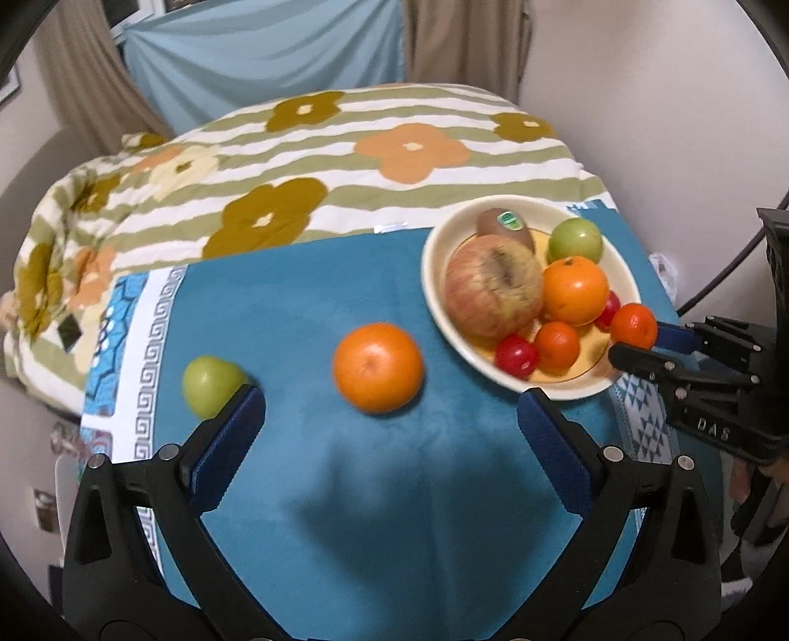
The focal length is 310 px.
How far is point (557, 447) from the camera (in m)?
0.074
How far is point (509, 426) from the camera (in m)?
0.192
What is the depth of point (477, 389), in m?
0.208
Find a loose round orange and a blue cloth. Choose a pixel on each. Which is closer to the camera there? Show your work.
Loose round orange: at (378, 368), depth ≈ 17.6 cm
Blue cloth: at (296, 306), depth ≈ 25.3 cm
Compare the depths: 17.6 < 25.3
Closer to the camera: loose round orange
